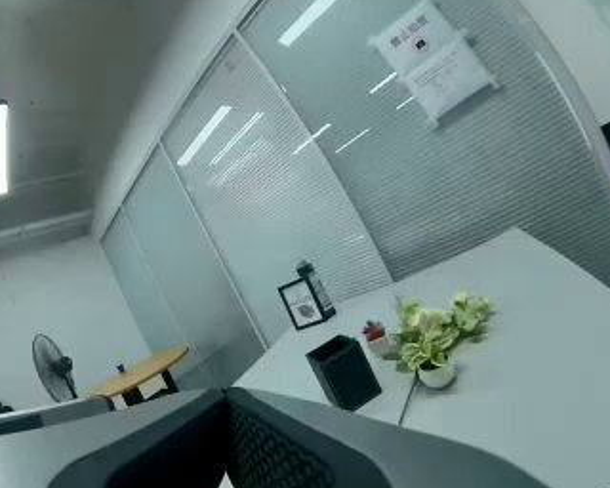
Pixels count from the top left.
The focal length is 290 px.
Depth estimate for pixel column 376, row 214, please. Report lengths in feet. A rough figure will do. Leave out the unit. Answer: 5
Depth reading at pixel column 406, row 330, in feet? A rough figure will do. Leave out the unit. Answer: 2
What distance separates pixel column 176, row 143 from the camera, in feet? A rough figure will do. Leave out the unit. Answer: 7
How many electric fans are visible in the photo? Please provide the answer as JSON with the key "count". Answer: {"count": 1}
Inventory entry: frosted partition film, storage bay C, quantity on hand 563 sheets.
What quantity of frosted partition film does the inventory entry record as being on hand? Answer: The entry records 563 sheets on hand.
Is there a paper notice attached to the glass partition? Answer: Yes, there is.
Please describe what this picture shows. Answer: The picture shows a tilted view of an office in which a pale desk holding potted plants, a dark open-topped container and a black-framed picture stands beside a glass partition, with a round wooden table and a fan in the background.
